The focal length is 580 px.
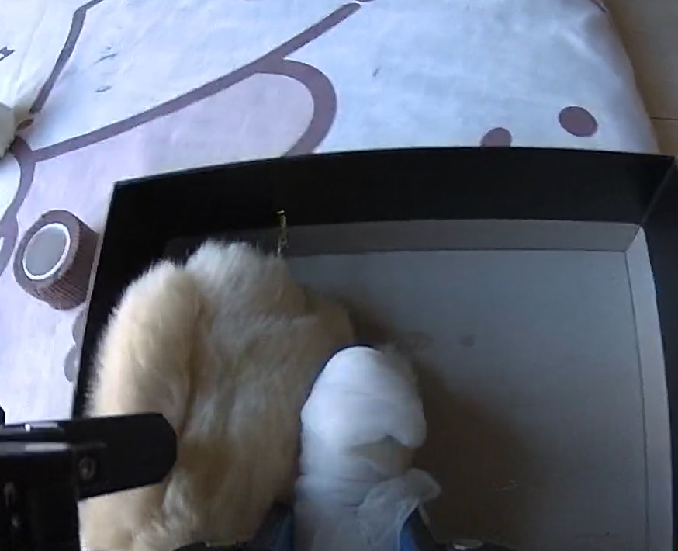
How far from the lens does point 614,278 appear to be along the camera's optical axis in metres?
0.204

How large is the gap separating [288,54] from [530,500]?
0.248 m

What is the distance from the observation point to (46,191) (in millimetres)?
305

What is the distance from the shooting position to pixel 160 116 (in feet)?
0.993

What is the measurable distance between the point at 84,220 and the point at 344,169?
0.162 meters

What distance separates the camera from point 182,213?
0.217 m

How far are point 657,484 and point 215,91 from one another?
278mm

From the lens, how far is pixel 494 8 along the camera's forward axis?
286mm

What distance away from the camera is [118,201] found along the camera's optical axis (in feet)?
0.660

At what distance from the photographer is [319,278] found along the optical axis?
22.4 cm

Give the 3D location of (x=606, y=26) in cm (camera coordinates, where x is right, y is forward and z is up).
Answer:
(15.0, 28.7, 15.0)

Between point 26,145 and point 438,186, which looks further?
point 26,145

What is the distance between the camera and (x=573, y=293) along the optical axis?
0.206m

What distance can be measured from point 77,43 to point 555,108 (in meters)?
0.310

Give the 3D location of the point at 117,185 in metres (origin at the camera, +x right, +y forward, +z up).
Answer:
(-0.081, 0.202, 0.035)

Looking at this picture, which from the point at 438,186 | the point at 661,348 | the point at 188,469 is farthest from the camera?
the point at 438,186

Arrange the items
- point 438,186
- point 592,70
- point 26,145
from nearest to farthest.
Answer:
point 438,186, point 592,70, point 26,145

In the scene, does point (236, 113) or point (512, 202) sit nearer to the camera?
point (512, 202)

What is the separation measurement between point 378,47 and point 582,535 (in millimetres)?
247

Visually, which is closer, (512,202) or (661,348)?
(661,348)

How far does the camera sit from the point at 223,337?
0.166 meters

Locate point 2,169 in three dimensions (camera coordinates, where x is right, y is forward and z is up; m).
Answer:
(-0.214, 0.325, 0.077)

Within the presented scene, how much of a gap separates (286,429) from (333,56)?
0.683 ft
